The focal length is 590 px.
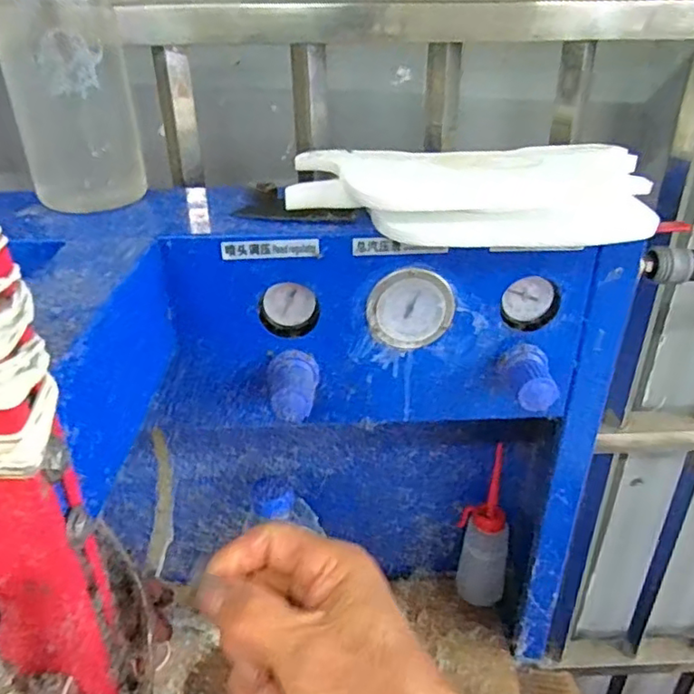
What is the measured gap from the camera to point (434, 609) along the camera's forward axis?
0.63 meters

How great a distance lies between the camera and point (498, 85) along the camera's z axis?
59.1 centimetres

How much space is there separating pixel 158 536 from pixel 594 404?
0.33 metres

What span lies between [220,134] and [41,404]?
1.431 ft

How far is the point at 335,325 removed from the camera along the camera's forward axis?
0.41m

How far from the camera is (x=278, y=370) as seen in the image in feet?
1.35

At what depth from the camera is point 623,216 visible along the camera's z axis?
1.195 ft

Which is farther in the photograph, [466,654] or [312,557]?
[466,654]

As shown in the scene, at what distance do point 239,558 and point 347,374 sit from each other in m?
0.17

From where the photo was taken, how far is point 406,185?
37.7 cm

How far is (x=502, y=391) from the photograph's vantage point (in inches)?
16.85

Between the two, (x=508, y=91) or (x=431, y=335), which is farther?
(x=508, y=91)

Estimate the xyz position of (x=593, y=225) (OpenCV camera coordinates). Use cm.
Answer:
(14.8, -7.3, 35.8)

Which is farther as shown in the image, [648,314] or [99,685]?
[648,314]

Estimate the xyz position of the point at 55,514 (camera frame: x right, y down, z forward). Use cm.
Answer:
(-11.0, 6.3, 22.5)

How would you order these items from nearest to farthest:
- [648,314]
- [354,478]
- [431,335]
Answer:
[431,335] → [648,314] → [354,478]

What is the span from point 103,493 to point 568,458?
0.35 m

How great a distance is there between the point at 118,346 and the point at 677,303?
0.55m

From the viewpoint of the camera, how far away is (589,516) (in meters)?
0.67

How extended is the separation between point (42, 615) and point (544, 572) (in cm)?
42.4

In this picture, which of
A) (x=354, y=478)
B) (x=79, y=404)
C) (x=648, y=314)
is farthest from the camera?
(x=354, y=478)

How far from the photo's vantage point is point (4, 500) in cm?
21.6

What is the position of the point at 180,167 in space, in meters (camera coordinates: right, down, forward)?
(-0.130, -0.141, 0.465)
